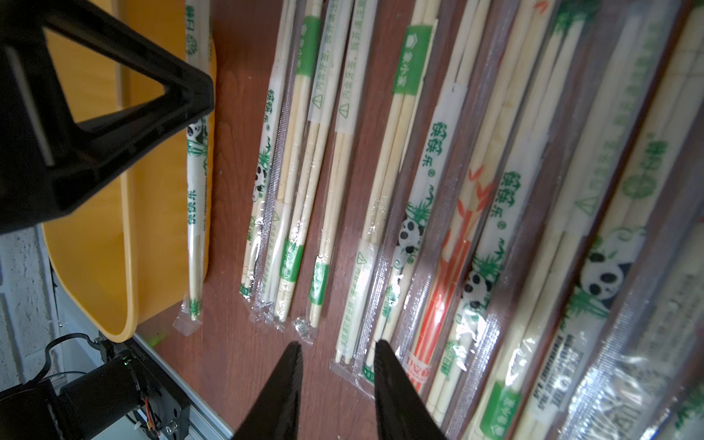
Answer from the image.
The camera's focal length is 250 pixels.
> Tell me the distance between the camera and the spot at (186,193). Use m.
0.171
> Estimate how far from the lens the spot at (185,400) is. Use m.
0.272
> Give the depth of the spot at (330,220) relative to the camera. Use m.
0.145
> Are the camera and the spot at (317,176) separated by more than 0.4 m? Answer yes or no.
no
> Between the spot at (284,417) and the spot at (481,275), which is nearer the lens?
spot at (284,417)
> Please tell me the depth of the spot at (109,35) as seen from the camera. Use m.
0.091
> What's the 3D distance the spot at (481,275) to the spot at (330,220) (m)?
0.081
